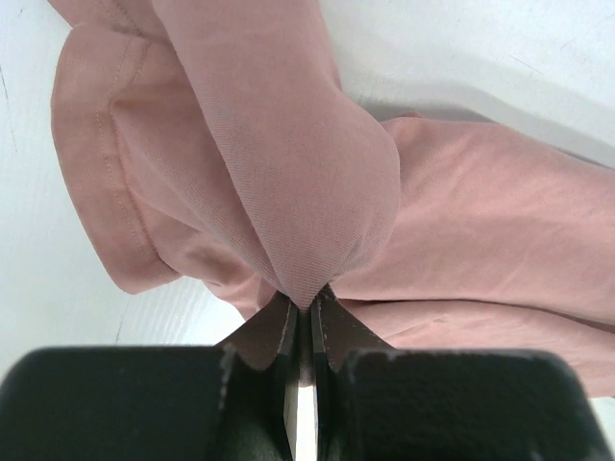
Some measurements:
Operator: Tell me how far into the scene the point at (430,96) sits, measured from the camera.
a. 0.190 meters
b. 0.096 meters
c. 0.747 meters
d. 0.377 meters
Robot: a. 0.190 meters
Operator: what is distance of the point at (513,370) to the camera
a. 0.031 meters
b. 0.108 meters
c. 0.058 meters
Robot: a. 0.031 meters
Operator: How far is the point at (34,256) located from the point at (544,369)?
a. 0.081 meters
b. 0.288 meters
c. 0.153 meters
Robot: b. 0.288 meters
